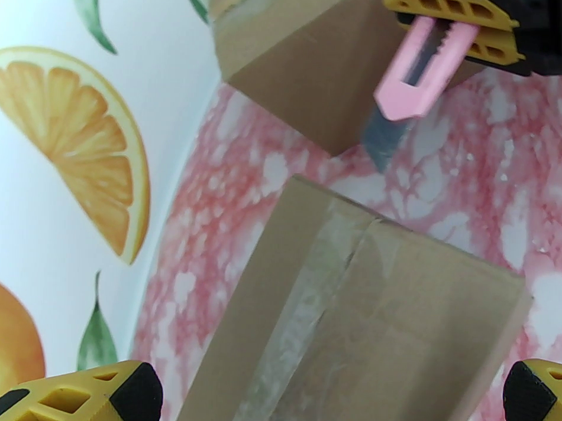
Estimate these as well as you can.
In which horizontal direction in the image should the gripper be moved to increase its clearance from the grey blade at pixel (378, 143)? Format: JSON Answer: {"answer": "left"}
The spot occupied by the grey blade at pixel (378, 143) is where the pink utility knife at pixel (411, 85) needs to end up; what move in the camera's left/right, up/down and forward/back directions gets it there? Measure in mm. Use signs: + is right and down and forward. Format: JSON Answer: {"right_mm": -13, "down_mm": 24, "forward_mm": 10}
